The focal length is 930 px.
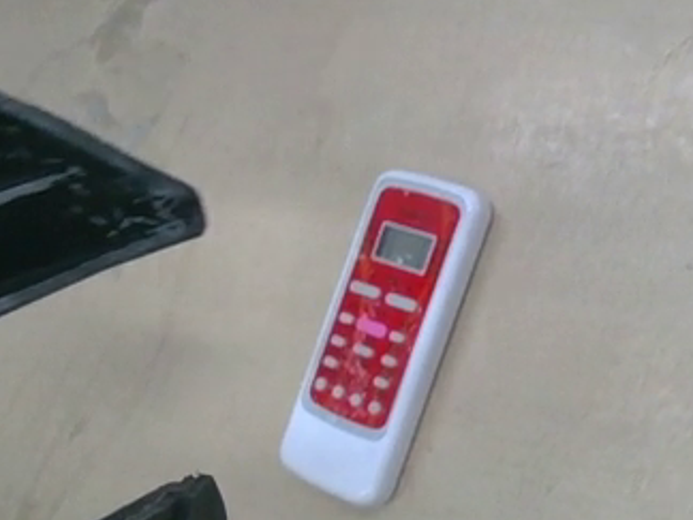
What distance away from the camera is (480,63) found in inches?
15.69

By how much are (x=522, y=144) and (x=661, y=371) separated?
0.364 feet

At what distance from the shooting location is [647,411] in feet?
1.04

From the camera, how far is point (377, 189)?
15.46 inches

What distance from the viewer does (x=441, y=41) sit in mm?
414

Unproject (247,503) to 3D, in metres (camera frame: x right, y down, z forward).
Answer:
(-0.042, 0.108, 0.414)

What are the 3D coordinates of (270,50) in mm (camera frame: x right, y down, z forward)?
(-35, -102, 474)

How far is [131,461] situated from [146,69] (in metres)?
0.21

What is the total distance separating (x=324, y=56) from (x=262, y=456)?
0.617ft

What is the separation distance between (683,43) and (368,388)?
0.593ft

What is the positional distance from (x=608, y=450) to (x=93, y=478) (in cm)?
26.7

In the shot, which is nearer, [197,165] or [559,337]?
[559,337]

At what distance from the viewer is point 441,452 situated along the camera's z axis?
0.36m

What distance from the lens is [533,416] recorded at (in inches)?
13.54

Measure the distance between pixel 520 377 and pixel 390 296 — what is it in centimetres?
6.2

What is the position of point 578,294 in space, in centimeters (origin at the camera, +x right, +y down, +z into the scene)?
(8.9, 1.3, 34.6)

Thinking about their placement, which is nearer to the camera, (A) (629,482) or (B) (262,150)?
(A) (629,482)

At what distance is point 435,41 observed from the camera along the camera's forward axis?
415mm

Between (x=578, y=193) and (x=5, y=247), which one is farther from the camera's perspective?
(x=578, y=193)

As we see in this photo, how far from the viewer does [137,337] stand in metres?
0.48

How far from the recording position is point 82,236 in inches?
9.12

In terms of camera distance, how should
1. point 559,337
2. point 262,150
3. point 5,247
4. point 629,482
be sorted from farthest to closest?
point 262,150 → point 559,337 → point 629,482 → point 5,247

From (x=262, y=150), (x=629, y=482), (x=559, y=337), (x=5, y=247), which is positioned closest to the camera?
(x=5, y=247)
